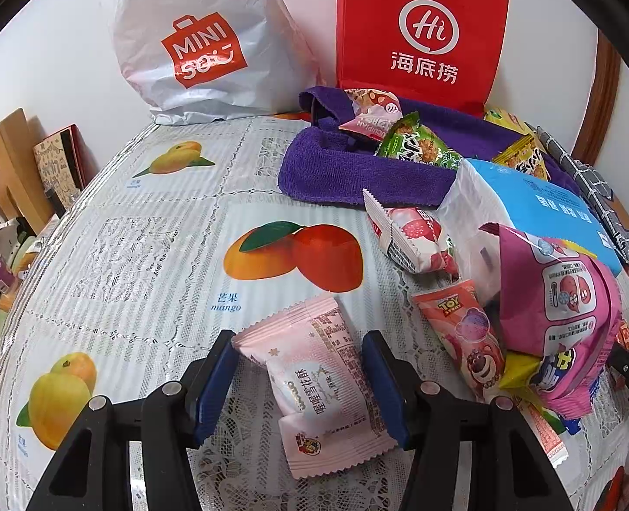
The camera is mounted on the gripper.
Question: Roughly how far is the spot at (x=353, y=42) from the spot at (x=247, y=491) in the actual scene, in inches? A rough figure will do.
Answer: around 16 inches

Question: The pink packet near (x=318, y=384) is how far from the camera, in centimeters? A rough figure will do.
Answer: around 9 centimeters

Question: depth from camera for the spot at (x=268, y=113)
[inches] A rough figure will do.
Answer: around 12 inches

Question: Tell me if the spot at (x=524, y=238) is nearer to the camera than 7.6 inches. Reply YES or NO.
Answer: YES

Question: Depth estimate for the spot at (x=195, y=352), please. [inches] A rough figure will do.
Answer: around 5 inches

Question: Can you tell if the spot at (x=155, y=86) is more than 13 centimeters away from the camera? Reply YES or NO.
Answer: YES

